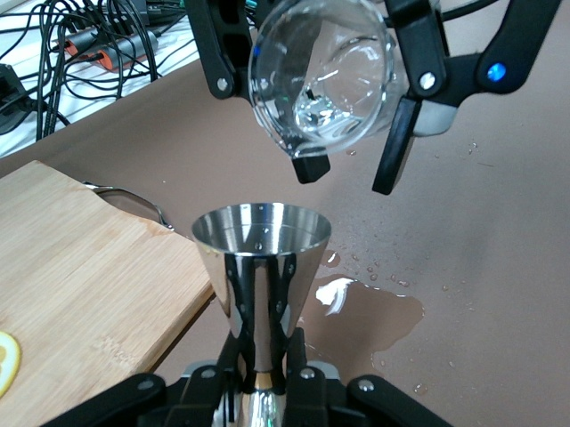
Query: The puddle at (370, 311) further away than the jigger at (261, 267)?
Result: Yes
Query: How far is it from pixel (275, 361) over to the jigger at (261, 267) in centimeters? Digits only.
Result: 4.4
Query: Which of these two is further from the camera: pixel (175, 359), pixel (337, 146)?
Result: pixel (175, 359)
